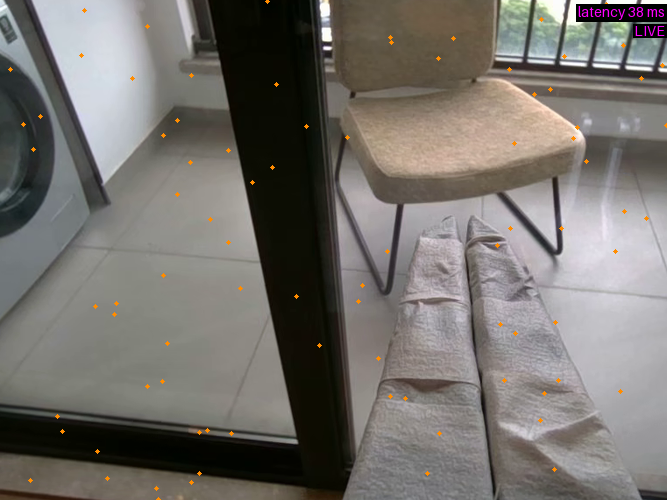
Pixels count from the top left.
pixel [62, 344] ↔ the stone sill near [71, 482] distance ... 0.48 m.
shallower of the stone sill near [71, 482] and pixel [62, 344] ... The stone sill near [71, 482].
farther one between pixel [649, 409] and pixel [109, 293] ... Pixel [109, 293].
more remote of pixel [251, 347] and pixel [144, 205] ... Pixel [144, 205].
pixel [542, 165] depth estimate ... 1.51 m.
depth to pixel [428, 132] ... 1.65 m.
